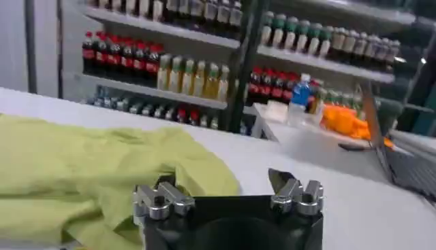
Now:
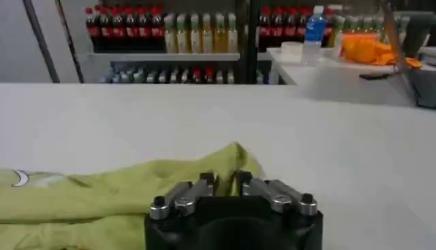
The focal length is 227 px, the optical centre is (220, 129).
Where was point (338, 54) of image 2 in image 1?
[320, 121]
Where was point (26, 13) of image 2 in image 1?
[25, 24]
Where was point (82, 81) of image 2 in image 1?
[60, 98]
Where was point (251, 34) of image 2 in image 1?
[241, 88]
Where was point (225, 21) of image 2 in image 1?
[219, 71]
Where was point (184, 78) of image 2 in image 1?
[168, 116]
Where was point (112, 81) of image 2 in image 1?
[93, 104]
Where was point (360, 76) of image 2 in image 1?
[338, 145]
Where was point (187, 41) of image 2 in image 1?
[179, 81]
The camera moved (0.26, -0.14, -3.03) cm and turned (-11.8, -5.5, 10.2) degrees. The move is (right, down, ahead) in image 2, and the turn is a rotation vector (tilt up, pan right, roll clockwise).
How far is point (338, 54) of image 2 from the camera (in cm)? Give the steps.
In image 1: (320, 121)
Lens distortion: small
Without the rotation = (320, 121) rotated by (11.8, 5.5, -10.2) degrees = (344, 50)
Shift in x = 344 - 338 = 6 px, too small to triangulate
Depth by eye: about 102.4 cm
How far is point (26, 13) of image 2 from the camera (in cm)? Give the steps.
In image 1: (25, 24)
Lens distortion: small
Without the rotation = (25, 24) rotated by (11.8, 5.5, -10.2) degrees = (23, 10)
Shift in x = 23 - 26 = -3 px, too small to triangulate
Depth by eye: about 171.7 cm
